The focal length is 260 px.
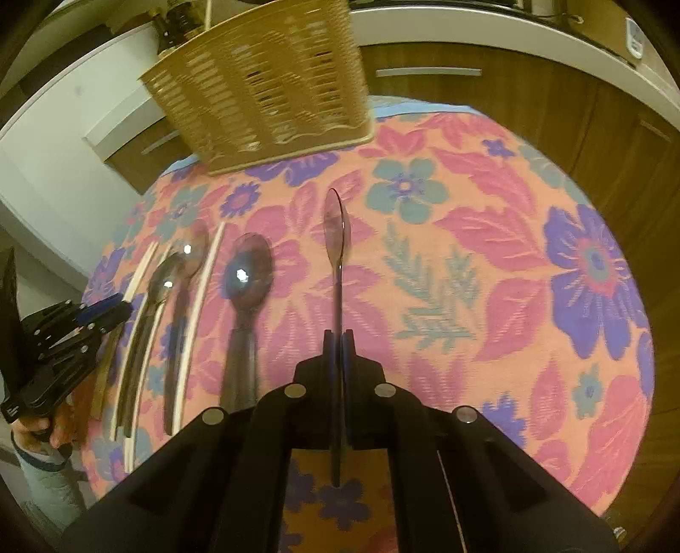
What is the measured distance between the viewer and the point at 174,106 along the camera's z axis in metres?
0.164

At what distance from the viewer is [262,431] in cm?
6.2

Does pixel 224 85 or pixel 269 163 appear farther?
pixel 269 163

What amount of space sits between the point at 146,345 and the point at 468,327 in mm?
232

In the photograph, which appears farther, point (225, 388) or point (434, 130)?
point (434, 130)

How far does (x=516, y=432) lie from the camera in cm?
9.2

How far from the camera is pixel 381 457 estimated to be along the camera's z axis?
105 millimetres

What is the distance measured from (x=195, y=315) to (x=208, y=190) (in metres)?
0.143

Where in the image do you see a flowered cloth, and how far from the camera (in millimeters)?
(488, 263), 136 millimeters

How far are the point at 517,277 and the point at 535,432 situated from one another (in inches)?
3.53

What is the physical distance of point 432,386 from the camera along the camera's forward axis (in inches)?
4.56

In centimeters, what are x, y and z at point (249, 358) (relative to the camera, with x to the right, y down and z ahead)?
(-5.4, 4.9, 14.4)

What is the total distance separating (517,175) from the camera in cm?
15.9

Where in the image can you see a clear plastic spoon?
[337,221]

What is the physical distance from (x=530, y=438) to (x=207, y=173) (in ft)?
1.192

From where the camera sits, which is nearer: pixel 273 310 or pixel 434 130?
pixel 273 310

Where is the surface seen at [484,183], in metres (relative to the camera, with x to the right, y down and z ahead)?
(0.107, -0.069, 0.162)

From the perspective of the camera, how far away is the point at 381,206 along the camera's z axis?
173 mm

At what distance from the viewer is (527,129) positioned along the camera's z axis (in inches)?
11.46
